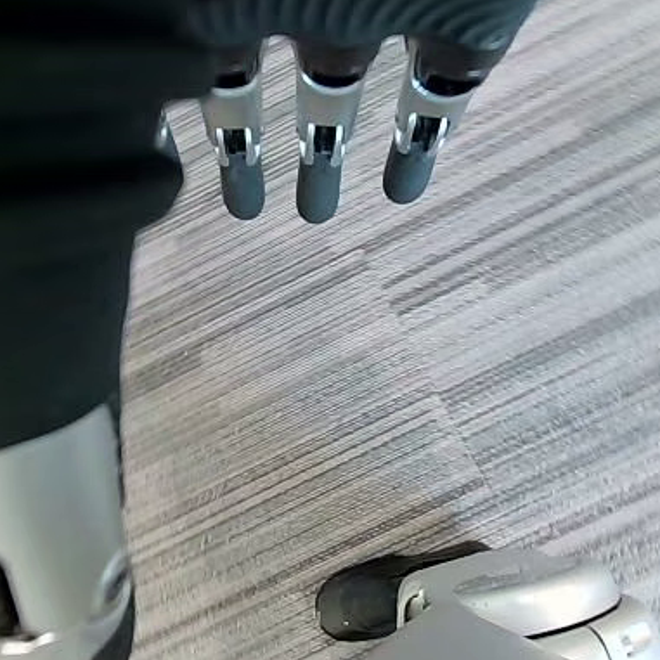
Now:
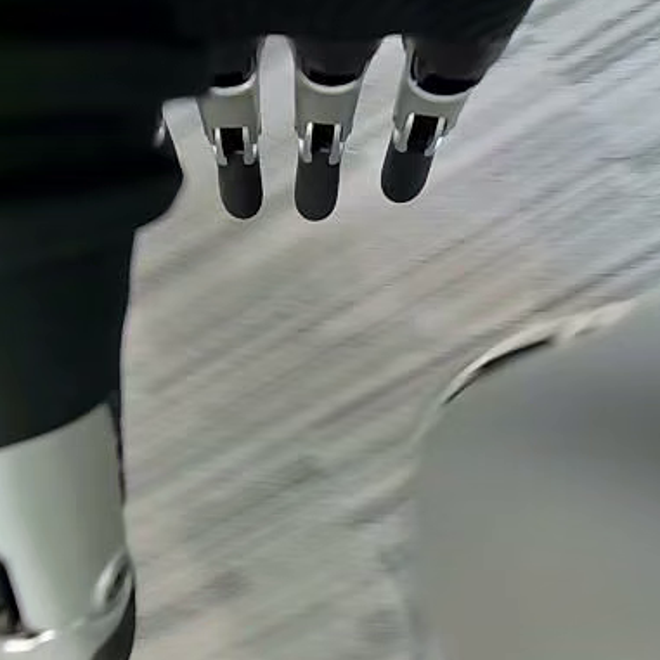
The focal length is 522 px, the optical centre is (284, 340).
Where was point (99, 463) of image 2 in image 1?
on the gripper
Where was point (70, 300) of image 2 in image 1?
on the gripper
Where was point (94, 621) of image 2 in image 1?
on the gripper
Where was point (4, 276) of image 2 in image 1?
on the gripper
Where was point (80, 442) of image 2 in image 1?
on the gripper
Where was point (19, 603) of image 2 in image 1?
on the gripper
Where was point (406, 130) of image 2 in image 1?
on the gripper
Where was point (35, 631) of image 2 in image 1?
on the gripper
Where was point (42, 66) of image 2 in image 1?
on the gripper
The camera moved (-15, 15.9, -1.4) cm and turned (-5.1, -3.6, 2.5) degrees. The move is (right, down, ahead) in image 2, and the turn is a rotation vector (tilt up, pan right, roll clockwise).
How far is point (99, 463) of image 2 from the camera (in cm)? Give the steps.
Same point in image 1: it moves with the camera, so can't triangulate
Depth by eye ≈ 7.0 cm
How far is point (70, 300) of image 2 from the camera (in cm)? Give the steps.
Same point in image 1: it moves with the camera, so can't triangulate
Depth by eye ≈ 6.0 cm
